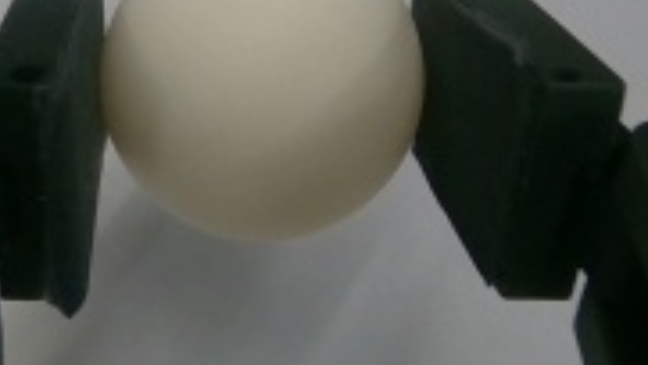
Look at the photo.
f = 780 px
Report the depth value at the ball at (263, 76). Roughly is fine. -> 9 centimetres
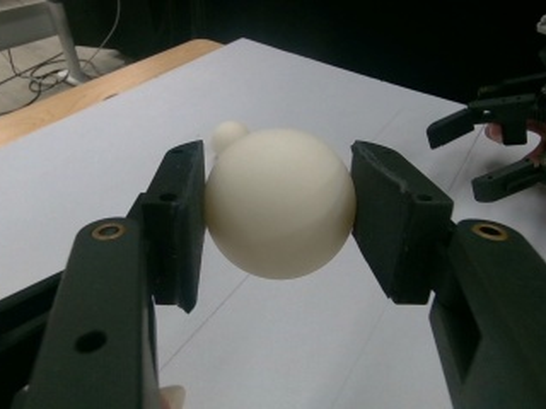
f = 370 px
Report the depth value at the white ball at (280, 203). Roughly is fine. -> 10 centimetres
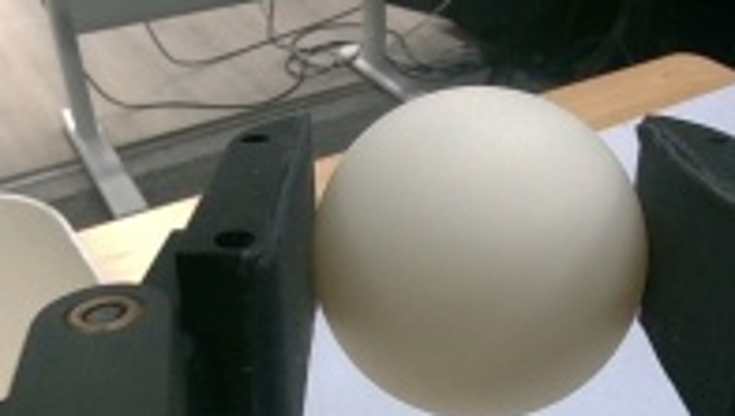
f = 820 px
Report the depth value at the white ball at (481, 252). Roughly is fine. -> 10 centimetres
